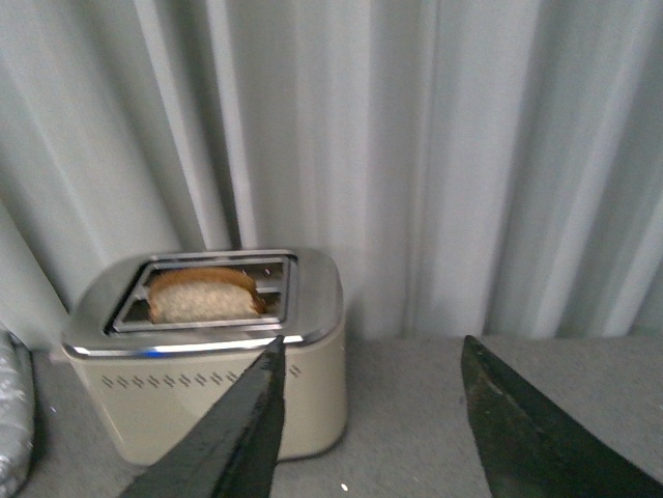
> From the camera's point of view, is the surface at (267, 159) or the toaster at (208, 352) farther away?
surface at (267, 159)
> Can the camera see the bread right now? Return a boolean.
true
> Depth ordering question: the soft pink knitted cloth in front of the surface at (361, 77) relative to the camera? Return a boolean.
not in the image
